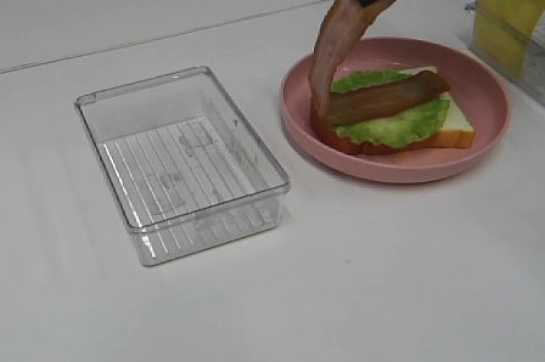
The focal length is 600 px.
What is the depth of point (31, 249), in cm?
49.4
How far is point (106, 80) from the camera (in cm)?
65.7
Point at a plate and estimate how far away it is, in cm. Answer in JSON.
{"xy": [479, 94], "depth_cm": 57.8}
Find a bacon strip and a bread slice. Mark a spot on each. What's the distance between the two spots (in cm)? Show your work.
Bacon strip: pixel (366, 103), depth ≈ 55.3 cm
Bread slice: pixel (455, 134), depth ≈ 53.8 cm
Difference in the image plane ≈ 8.1 cm
Depth difference = 55.3 − 53.8 = 1.5 cm
Distance = √(difference in the image plane² + depth difference²) = √(8.1² + 1.5²) = 8.2 cm
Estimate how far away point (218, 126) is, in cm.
58.2
